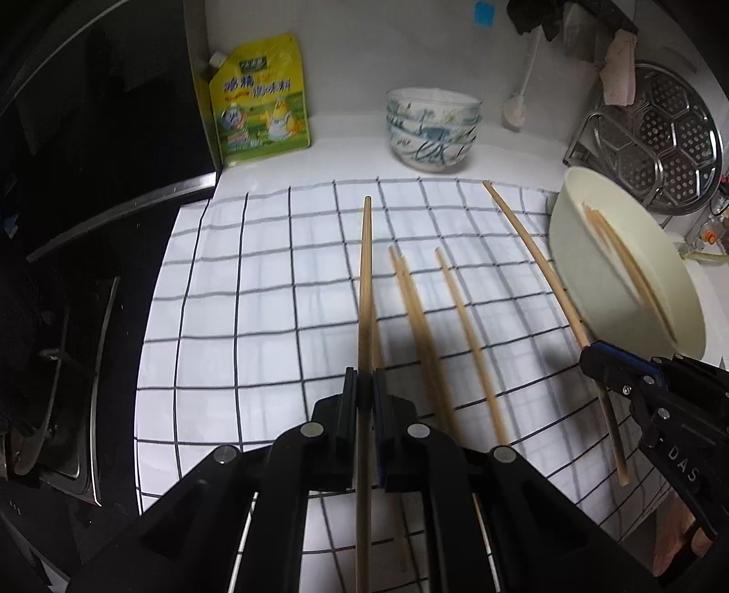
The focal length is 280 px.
- Which of the checked cloth at (274, 291) and the point at (362, 412) is at the greater distance from the camera? Tell me briefly.
- That would be the checked cloth at (274, 291).
- How far does the point at (291, 455) lie from the point of view of this shot? Tell me briefly.
- That's 0.065 meters.
- i need the depth for the point at (200, 214)
Tell me briefly.
- It's 0.242 meters away.
- depth of the point at (447, 325)
Tell me briefly.
- It's 0.209 meters away.
- what depth is the point at (166, 183) at
Tell me briefly.
- Close to 0.277 meters.
- Could you work out the distance between the checked cloth at (274, 291) and the point at (194, 96)? Tell me briefly.
- Close to 0.249 meters.
- Looking at this photo, what's the depth of the point at (396, 239)? Tell me briefly.
- About 0.252 meters from the camera.
